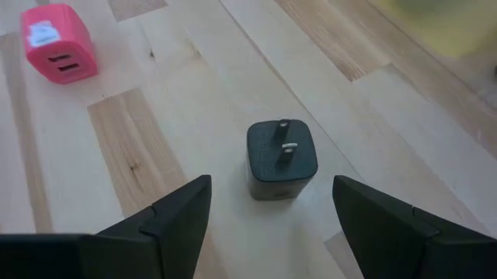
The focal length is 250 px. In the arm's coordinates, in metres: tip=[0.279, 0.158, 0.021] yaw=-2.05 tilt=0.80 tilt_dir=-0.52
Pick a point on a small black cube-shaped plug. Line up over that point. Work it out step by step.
Small black cube-shaped plug: pixel (283, 158)
Spot straight below the gripper: (270, 189)
Error right in the image ≈ 0.005 m
Error up in the image ≈ 0.012 m
Image right, in the arm's axes = (cos(yaw), sin(yaw)) = (cos(-2.05), sin(-2.05)) = (-0.461, -0.887)
Image up, in the arm's axes = (-sin(yaw), cos(yaw)) = (0.887, -0.461)
Move = error right × image right + error up × image up = 0.005 × (-0.461, -0.887) + 0.012 × (0.887, -0.461) = (0.008, -0.010) m
Goal = tip + move = (0.279, 0.158) + (0.008, -0.010) = (0.287, 0.148) m
Distance to move = √(0.008² + (-0.010)²) = 0.013 m
Already lined up (within 0.02 m)? 0.013 < 0.02, so yes
